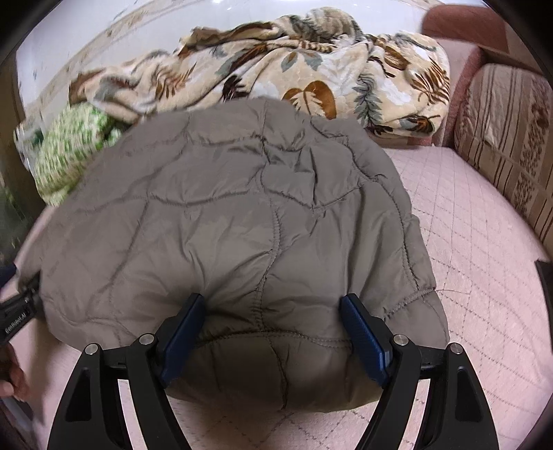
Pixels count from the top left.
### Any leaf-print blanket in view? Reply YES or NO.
YES

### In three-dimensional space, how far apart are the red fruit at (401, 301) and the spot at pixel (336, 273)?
not in frame

